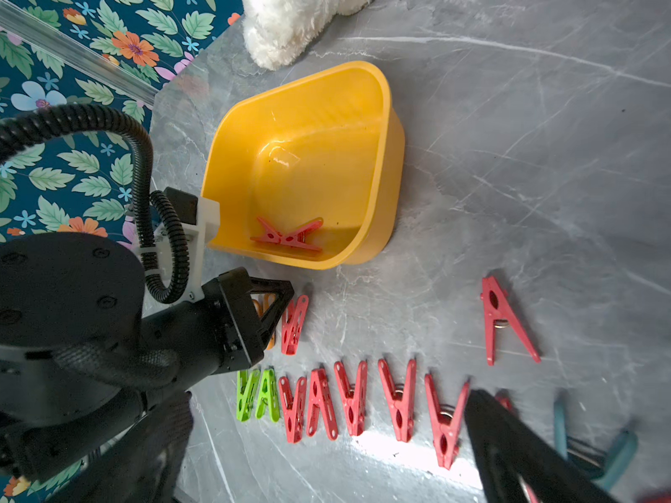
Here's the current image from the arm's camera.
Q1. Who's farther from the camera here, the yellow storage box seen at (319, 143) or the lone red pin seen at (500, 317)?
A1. the yellow storage box

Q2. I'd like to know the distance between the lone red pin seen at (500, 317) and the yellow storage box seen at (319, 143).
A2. 233 millimetres

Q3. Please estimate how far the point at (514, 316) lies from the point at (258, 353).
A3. 177 millimetres

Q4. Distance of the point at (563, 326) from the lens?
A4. 187 millimetres

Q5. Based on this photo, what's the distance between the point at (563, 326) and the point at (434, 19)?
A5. 269 millimetres

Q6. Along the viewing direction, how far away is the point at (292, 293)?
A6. 295 millimetres

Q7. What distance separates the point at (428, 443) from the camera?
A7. 217 millimetres

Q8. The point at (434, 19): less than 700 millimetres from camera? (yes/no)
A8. yes

